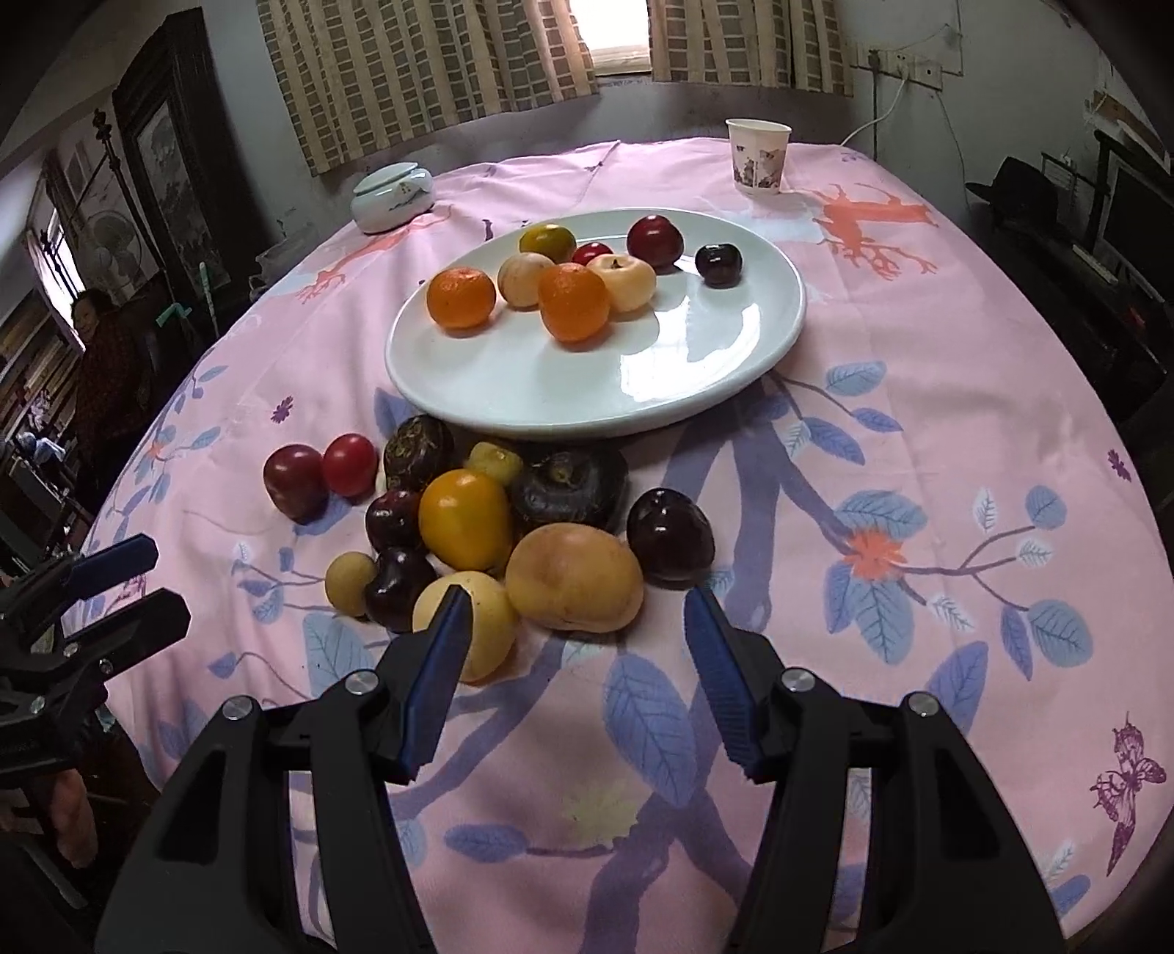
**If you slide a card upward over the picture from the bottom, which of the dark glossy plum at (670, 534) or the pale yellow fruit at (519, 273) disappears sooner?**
The dark glossy plum.

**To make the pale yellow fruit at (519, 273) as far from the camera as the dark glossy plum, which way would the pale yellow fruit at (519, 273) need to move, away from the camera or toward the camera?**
Toward the camera.

